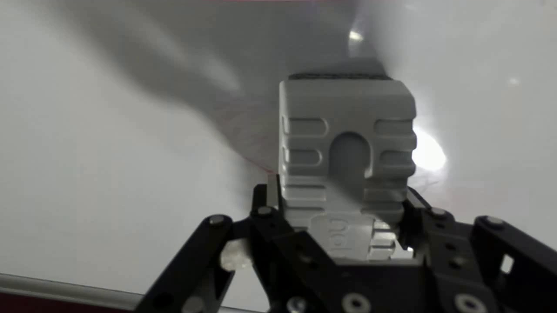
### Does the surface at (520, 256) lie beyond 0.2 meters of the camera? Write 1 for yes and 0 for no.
0

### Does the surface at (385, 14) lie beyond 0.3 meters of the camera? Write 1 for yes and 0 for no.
0

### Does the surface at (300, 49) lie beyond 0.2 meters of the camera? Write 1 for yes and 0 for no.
0

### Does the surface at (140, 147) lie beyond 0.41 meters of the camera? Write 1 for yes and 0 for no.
0

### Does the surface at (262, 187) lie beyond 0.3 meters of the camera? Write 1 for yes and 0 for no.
0

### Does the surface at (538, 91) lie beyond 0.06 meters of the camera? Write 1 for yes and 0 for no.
1

